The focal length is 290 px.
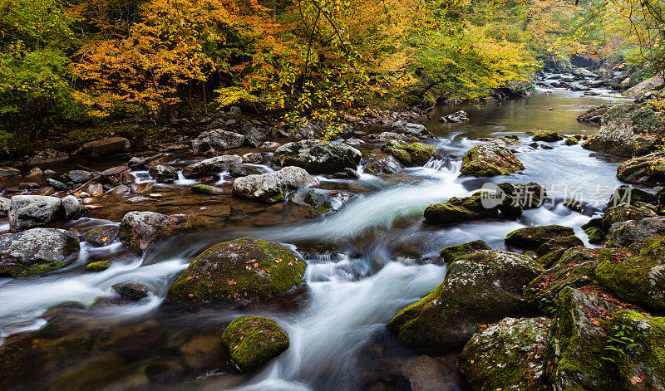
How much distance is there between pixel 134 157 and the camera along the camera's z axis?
11.5 metres

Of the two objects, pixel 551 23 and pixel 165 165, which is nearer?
pixel 165 165

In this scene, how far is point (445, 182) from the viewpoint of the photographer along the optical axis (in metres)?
10.1

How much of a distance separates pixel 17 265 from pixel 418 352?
669cm

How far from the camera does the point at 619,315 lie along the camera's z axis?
7.27 feet

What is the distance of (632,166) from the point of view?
28.6 ft

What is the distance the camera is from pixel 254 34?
1409 centimetres

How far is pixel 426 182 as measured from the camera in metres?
10.2

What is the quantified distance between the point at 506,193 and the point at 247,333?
23.4 feet

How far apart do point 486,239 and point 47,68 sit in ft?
50.3

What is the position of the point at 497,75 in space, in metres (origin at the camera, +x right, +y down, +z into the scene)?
(11.41, -8.27, 20.06)

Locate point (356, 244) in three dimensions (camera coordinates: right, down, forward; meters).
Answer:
(0.52, 1.07, 6.34)

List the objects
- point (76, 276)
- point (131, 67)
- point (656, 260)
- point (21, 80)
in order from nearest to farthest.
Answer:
1. point (656, 260)
2. point (76, 276)
3. point (21, 80)
4. point (131, 67)

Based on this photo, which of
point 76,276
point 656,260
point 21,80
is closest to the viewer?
point 656,260

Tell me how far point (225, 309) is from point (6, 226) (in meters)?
6.23

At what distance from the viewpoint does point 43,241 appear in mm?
5391

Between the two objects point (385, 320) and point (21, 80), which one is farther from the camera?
point (21, 80)

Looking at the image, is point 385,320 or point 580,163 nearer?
point 385,320

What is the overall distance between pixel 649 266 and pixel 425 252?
3.38 m

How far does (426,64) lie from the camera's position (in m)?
21.7

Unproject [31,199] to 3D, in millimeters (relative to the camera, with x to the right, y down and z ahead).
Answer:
(-7004, 97, 6746)

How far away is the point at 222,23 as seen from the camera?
48.3ft

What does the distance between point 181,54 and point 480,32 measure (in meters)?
19.0
